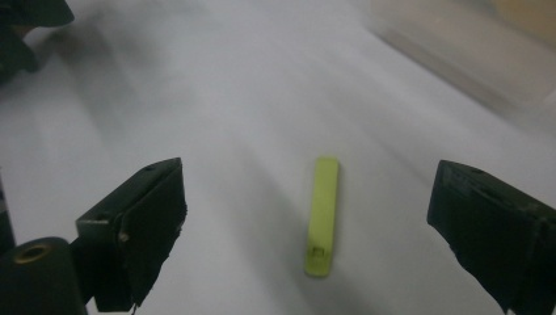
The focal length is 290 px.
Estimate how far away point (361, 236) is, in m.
0.15
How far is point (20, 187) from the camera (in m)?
0.20
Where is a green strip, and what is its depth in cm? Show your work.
Pixel: (321, 213)
Opposite edges: (316, 277), (328, 157)
Apparent span = √((328 − 316)² + (277 − 157)²) = 121 px
Real span ≈ 6.6 cm
Depth = focal length × real span / apparent span = 290 × 6.6 / 121 = 15.8 cm
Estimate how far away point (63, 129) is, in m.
0.22
